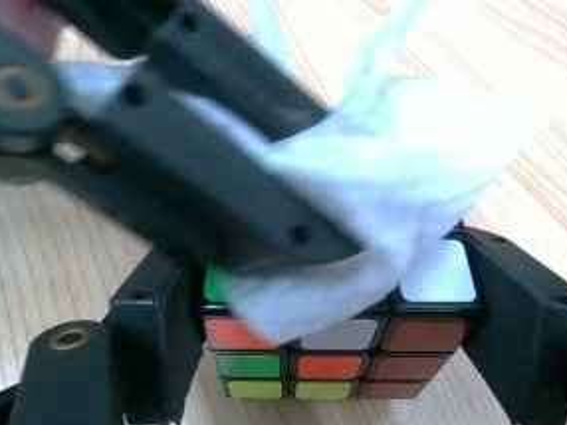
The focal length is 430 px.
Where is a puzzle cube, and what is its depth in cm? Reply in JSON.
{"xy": [334, 362], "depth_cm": 10.8}
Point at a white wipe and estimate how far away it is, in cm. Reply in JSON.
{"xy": [383, 187], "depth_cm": 5.1}
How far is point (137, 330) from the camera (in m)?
0.078
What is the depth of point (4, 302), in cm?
14.8
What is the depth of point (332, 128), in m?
0.051
